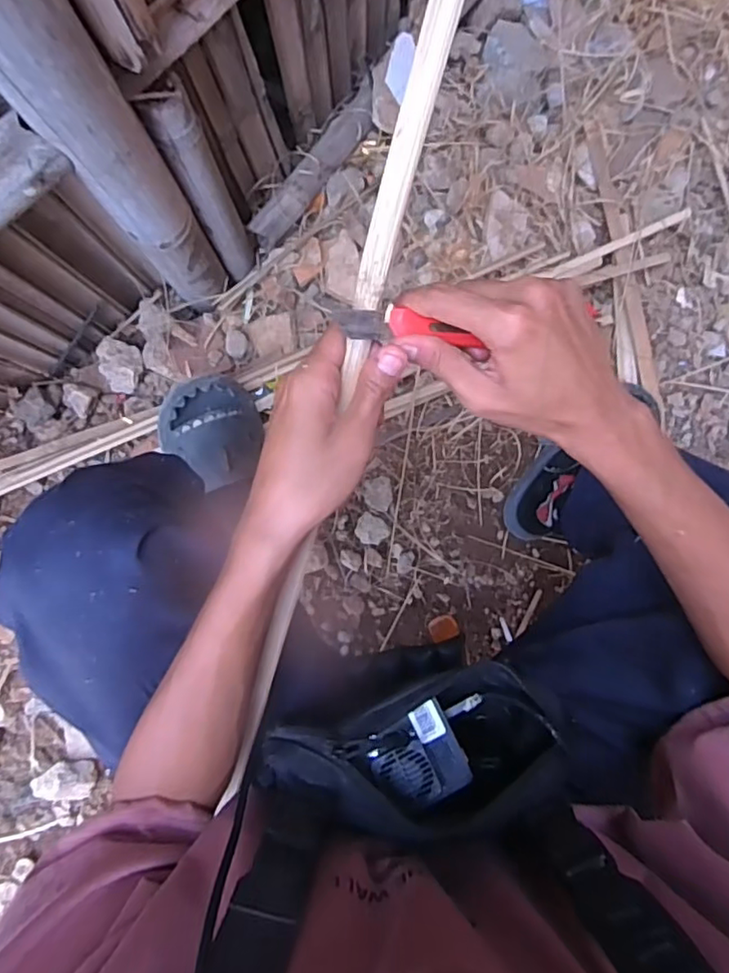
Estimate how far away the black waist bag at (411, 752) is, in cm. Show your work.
Edges: (268, 795), (545, 704)
Real size ≈ 22.1 cm
Apparent size = √((545 − 268)² + (795 − 704)²) = 292 px
Focal length ≈ 600 px
Distance = focal length × real size / apparent size = 600 × 22.1 / 292 = 45.4 cm
